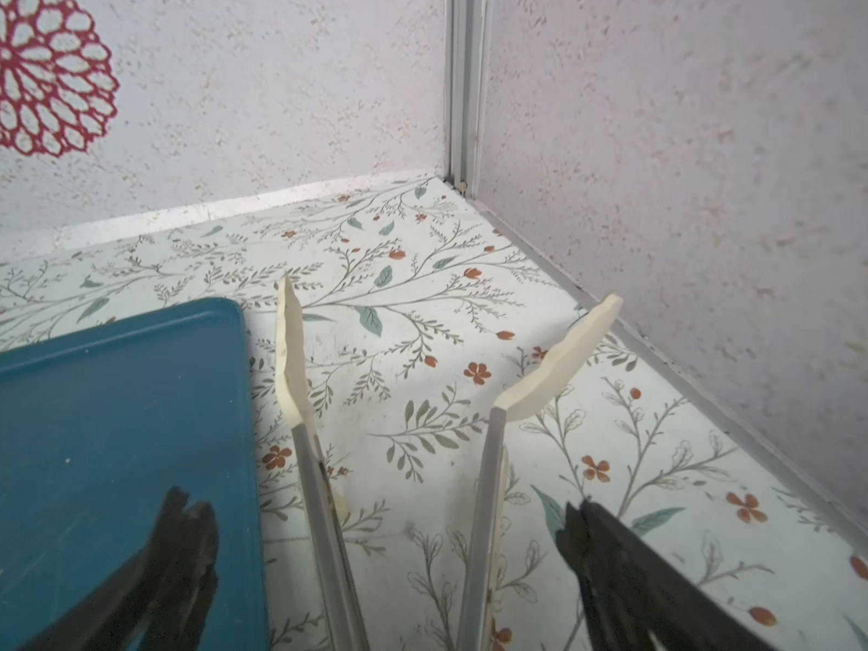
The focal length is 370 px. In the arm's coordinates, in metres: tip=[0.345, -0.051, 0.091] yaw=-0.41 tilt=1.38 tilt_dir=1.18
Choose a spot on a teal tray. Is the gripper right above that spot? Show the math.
Teal tray: at (49, 450)
Where the gripper would land: (416, 623)
Error right in the image ≈ -0.201 m
Error up in the image ≈ 0.077 m
Image right, in the arm's axes = (cos(yaw), sin(yaw)) = (cos(-0.41), sin(-0.41)) = (0.917, -0.399)
Image up, in the arm's axes = (-sin(yaw), cos(yaw)) = (0.399, 0.917)
Move = error right × image right + error up × image up = -0.201 × (0.917, -0.399) + 0.077 × (0.399, 0.917) = (-0.154, 0.151) m
Goal = tip + move = (0.345, -0.051) + (-0.154, 0.151) = (0.191, 0.100) m
Distance to move = √((-0.154)² + 0.151²) = 0.216 m
Lined up (within 0.02 m)? 0.216 ≥ 0.02, so no
